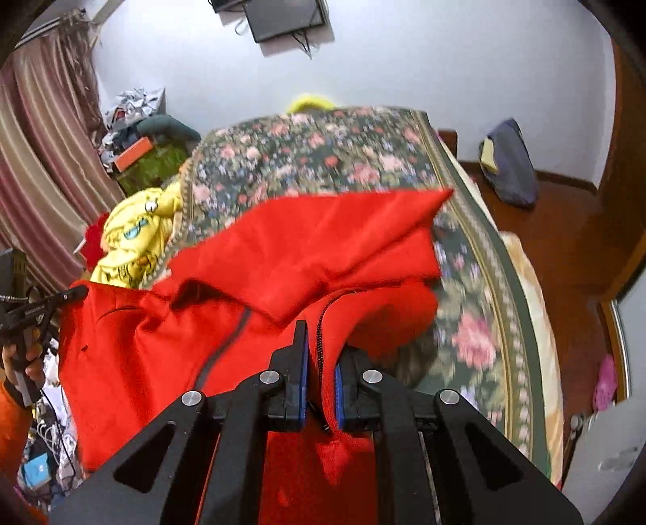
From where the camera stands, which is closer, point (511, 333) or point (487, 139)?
point (511, 333)

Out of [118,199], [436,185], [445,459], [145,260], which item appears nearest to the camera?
[445,459]

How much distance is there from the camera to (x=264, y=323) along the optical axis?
0.842ft

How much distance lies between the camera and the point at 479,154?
1.071m

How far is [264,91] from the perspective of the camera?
1199mm

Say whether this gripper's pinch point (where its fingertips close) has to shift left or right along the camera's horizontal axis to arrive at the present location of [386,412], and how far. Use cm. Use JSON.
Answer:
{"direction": "right", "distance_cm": 1.9}

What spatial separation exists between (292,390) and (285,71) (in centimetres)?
153.2

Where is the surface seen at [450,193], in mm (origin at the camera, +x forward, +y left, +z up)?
(276, -174, 94)

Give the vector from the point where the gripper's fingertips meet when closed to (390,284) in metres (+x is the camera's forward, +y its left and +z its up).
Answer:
(0.116, -0.075, 0.019)

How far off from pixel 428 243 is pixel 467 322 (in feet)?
0.319

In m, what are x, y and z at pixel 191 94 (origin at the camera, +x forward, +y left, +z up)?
(1.242, 0.849, 1.179)

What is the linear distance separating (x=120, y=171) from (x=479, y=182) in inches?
87.37

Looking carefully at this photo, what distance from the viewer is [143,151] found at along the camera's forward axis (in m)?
1.176

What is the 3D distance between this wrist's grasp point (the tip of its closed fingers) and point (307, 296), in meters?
0.130

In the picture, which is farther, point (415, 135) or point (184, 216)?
point (184, 216)

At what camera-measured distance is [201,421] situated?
2.25 inches

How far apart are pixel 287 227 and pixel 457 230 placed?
0.807ft

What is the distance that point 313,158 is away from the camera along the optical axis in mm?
513

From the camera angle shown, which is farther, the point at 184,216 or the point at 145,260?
the point at 184,216

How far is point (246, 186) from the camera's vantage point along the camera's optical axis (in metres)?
0.616

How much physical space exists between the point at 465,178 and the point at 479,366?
461 mm

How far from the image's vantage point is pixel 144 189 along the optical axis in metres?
1.378

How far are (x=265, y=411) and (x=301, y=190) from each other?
1.449 feet

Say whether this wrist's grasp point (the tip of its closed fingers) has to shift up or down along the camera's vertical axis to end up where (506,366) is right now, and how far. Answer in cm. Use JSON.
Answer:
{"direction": "down", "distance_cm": 5.7}

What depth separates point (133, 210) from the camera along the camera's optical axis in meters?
0.557

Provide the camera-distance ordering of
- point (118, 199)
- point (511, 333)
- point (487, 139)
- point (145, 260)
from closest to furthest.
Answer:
point (511, 333), point (145, 260), point (487, 139), point (118, 199)

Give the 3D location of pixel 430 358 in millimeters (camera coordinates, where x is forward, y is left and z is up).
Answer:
(201, -106, -84)
